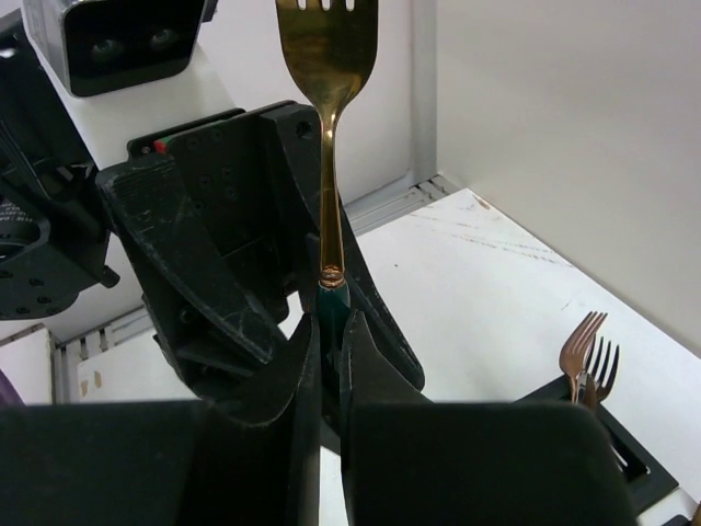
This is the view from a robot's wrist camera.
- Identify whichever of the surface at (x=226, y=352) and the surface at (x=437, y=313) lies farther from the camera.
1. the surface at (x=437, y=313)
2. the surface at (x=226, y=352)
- 1
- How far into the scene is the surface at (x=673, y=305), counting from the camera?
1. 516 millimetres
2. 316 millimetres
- 1
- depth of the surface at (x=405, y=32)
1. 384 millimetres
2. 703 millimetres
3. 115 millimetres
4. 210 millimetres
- 2
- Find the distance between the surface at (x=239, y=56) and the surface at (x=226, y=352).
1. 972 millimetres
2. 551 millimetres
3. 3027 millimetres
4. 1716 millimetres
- 2
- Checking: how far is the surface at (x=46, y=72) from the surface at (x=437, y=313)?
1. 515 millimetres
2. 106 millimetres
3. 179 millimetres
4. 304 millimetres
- 1
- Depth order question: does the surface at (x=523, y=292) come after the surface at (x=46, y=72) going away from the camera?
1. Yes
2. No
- 1
